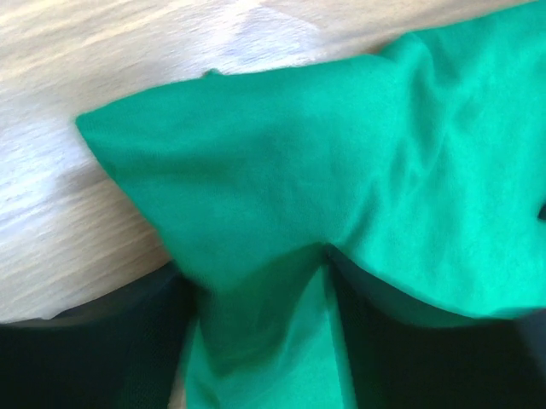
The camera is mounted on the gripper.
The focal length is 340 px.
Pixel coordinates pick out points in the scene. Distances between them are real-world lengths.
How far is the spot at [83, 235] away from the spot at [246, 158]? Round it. 7cm
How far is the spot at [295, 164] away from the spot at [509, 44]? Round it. 14cm
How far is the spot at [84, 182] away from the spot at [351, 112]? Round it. 11cm
